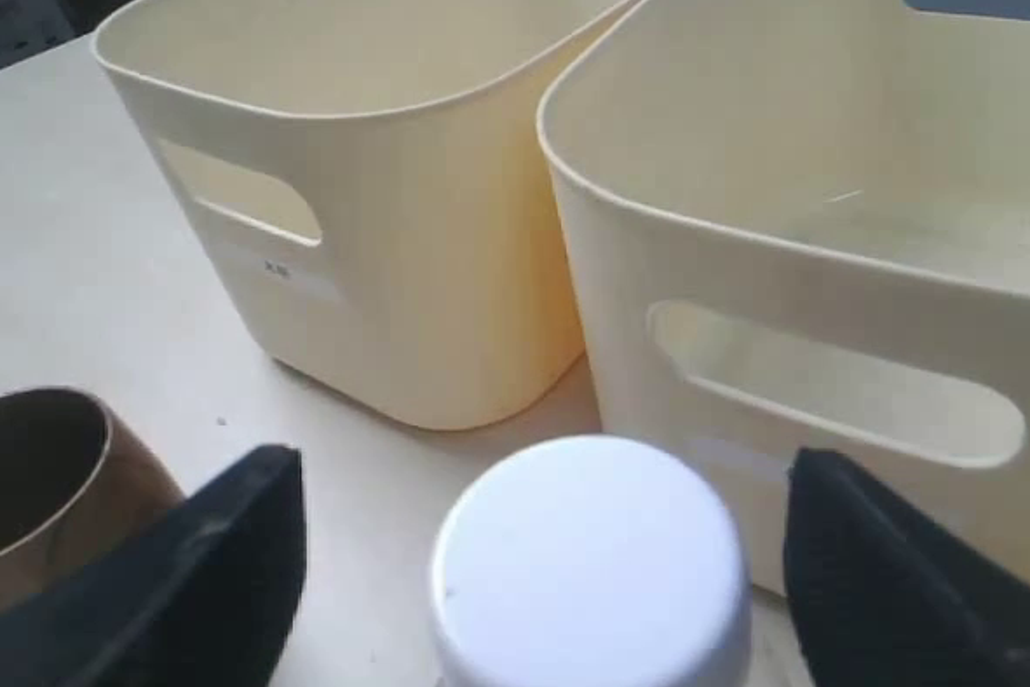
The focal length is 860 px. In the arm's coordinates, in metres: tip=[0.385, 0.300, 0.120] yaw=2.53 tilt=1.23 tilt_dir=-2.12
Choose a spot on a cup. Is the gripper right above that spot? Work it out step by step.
Cup: at (88, 504)
Going straight down, the gripper lands at: (550, 506)
Offset right in the picture ≈ -0.131 m
Offset up in the picture ≈ 0.062 m
Picture right, in the arm's axes = (cos(yaw), sin(yaw)) = (cos(2.53), sin(2.53)) = (-0.819, 0.574)
Picture up, in the arm's axes = (-sin(yaw), cos(yaw)) = (-0.574, -0.819)
Move = offset right * picture right + offset up * picture up = -0.131 * (-0.819, 0.574) + 0.062 * (-0.574, -0.819) = (0.072, -0.126) m
Target = tip + move = (0.385, 0.300) + (0.072, -0.126) = (0.457, 0.174) m
Distance to move = sqrt(0.072^2 + (-0.126)^2) = 0.145 m
Lined up (within 0.02 m)? 0.145 >= 0.02, so no
